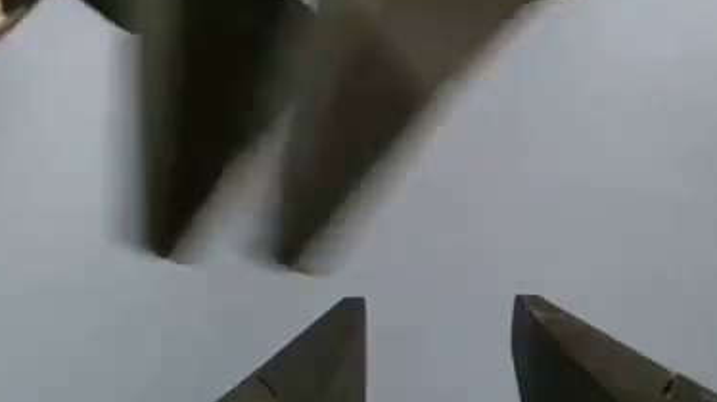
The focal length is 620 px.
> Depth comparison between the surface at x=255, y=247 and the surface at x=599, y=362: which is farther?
the surface at x=255, y=247
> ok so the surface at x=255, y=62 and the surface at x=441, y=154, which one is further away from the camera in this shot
the surface at x=441, y=154
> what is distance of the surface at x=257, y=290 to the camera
249 millimetres
